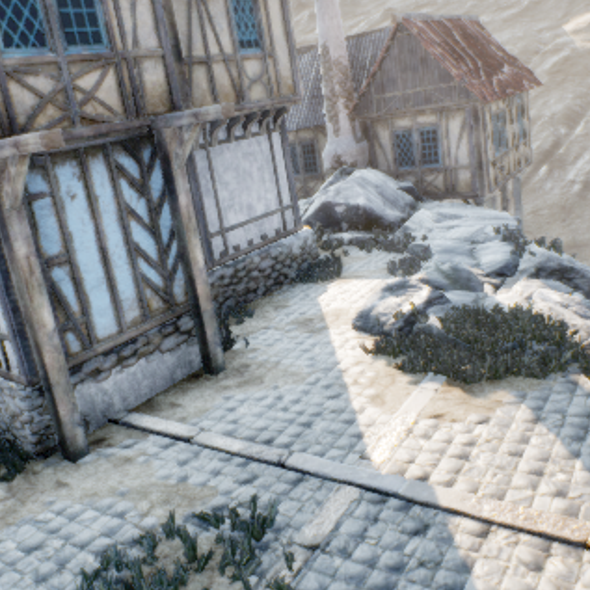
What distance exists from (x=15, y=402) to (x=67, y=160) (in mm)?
3274

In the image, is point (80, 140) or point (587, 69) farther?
point (587, 69)

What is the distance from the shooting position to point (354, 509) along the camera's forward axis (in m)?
6.13

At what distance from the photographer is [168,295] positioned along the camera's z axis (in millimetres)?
9368

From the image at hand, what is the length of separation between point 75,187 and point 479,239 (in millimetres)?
9273

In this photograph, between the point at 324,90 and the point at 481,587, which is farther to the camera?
the point at 324,90

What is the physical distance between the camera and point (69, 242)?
7909mm

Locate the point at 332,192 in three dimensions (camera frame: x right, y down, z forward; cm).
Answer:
(107, -309, 1759)

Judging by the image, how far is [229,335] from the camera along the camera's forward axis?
10622 millimetres

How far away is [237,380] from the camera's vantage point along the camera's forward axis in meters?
9.31

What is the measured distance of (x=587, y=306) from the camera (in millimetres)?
9508

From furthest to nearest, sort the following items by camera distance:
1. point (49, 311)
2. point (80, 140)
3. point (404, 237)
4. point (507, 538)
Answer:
1. point (404, 237)
2. point (80, 140)
3. point (49, 311)
4. point (507, 538)

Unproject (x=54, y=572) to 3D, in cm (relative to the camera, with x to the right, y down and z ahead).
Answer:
(-235, 267, 587)

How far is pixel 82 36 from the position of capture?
761cm

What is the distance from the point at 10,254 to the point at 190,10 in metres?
6.04

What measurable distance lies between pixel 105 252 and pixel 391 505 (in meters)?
5.07

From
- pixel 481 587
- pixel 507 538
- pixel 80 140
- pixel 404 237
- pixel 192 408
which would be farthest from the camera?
pixel 404 237

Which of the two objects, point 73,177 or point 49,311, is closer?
point 49,311

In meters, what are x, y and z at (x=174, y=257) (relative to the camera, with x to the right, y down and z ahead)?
(-1.95, -0.62, 9.40)

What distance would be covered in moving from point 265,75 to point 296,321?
5166 mm

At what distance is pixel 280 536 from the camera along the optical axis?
5.90 metres

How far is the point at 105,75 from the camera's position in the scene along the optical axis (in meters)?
7.90

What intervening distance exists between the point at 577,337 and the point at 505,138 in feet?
46.4
